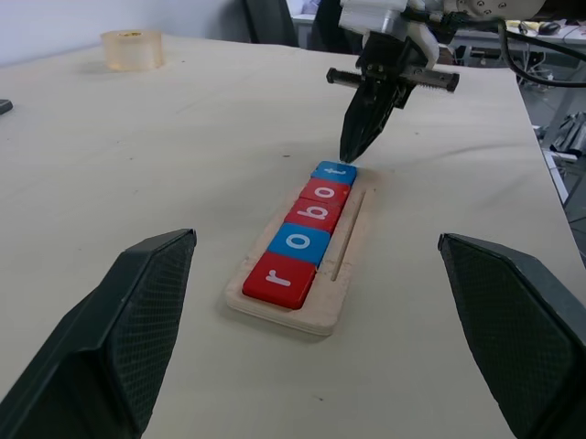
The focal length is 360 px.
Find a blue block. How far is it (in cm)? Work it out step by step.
Pixel: (296, 241)
Edge pixels: (276, 235), (325, 250)
Size in the image = √((325 - 276)² + (250 - 235)²) = 51 px
Real size ≈ 3.2 cm
Distance from the camera = focal length · real size / size in the image = 360 · 3.2 / 51 = 22.6 cm
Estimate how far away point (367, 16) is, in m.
0.256
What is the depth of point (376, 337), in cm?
18.3
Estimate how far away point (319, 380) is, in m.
0.163
